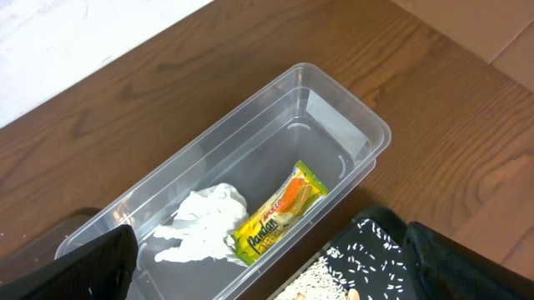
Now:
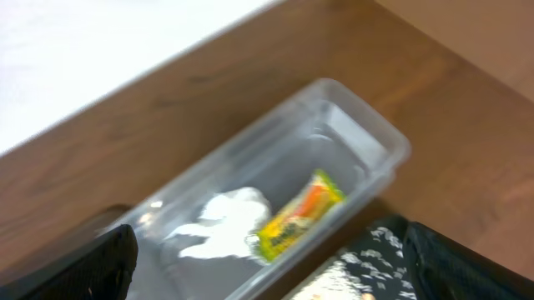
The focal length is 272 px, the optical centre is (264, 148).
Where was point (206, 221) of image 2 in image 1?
[181, 222]
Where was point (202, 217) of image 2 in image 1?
[176, 217]
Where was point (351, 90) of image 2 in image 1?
[332, 74]
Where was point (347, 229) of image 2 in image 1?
[331, 222]
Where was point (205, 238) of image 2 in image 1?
[181, 240]
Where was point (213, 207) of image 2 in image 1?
[186, 207]
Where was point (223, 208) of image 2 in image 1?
[197, 208]
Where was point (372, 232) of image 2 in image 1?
[358, 225]
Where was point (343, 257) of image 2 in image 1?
[328, 252]
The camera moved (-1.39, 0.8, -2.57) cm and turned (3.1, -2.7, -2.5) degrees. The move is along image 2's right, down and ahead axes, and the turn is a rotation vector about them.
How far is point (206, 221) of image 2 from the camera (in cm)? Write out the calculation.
Match in image 1: (181, 222)
Lens distortion: small
Corrected for the turn = (181, 222) rotated by (-3.1, 2.7, 2.5) degrees = (190, 233)
Disparity in x = 190 - 206 = -16 px
Pixels from centre = 190 - 264 = -74 px
Depth = (focal length × move right - pixels from centre × move ahead) / disparity = (272 × (-1.39) - (-74) × (-2.57)) / (-16) = (-378.08 - 190.18) / (-16) = -568.26 / (-16) = 35.5 cm
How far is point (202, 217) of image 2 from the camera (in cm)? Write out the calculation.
Match in image 1: (176, 217)
Lens distortion: small
Corrected for the turn = (176, 217) rotated by (-3.1, 2.7, 2.5) degrees = (186, 228)
Disparity in x = 186 - 202 = -16 px
Pixels from centre = 186 - 264 = -78 px
Depth = (focal length × move right - pixels from centre × move ahead) / disparity = (272 × (-1.39) - (-78) × (-2.57)) / (-16) = (-378.08 - 200.46) / (-16) = -578.54 / (-16) = 36.2 cm
